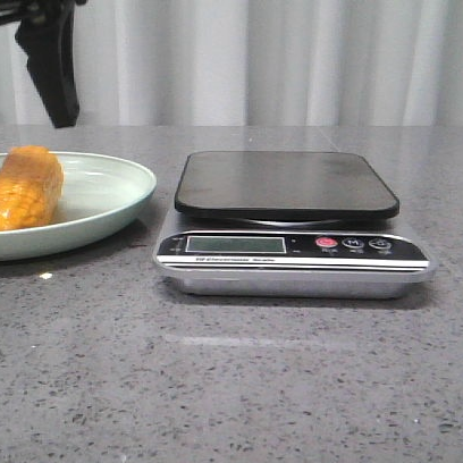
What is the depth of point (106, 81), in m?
0.805
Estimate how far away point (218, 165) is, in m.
0.780
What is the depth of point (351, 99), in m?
0.802
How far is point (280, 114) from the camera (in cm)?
82.5
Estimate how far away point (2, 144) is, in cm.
86.0
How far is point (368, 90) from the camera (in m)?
0.812
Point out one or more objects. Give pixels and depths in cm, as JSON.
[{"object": "silver black kitchen scale", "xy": [270, 218], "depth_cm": 32.3}]
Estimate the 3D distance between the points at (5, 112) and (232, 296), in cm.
68.1
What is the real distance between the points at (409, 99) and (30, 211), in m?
0.597
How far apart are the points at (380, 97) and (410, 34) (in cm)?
9.0
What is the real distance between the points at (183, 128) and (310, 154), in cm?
19.7
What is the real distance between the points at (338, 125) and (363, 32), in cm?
12.8
